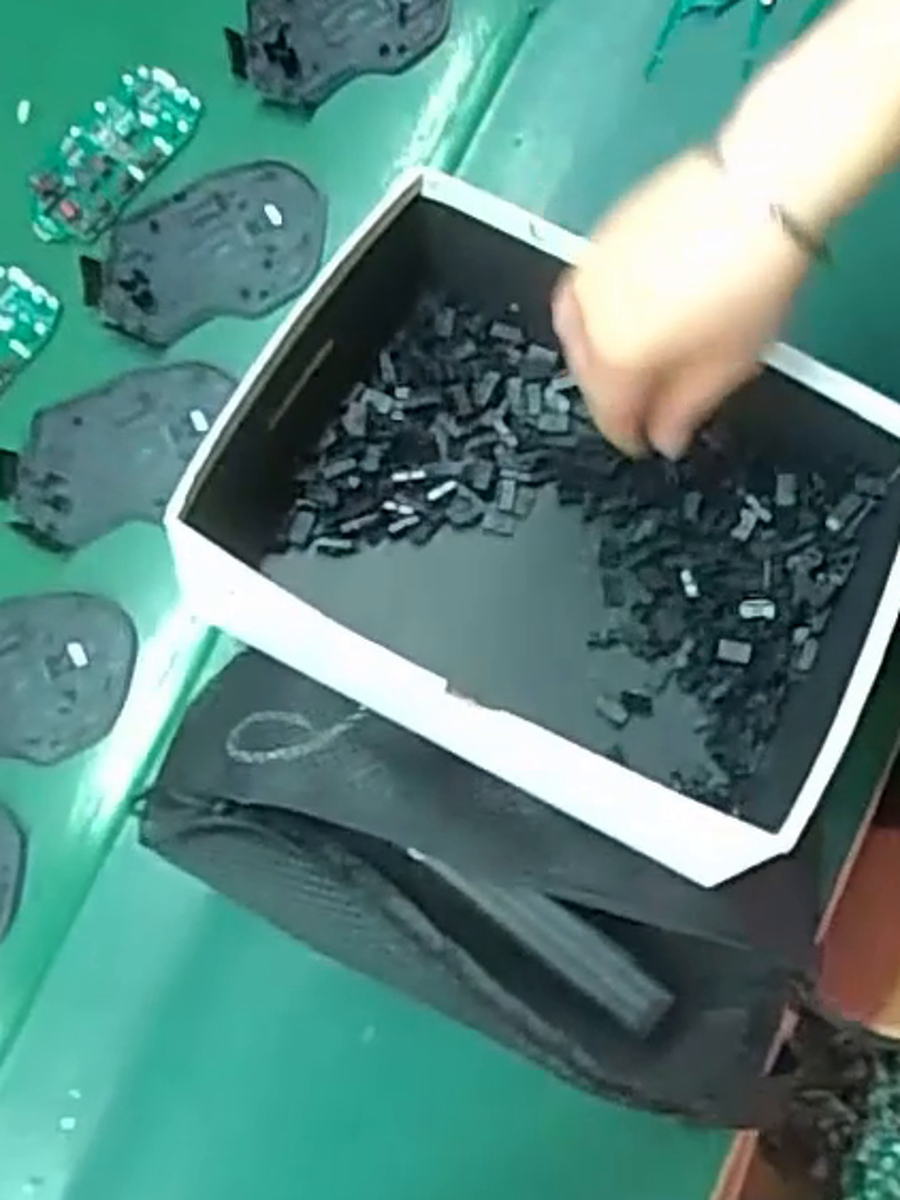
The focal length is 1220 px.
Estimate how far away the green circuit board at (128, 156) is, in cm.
58.2
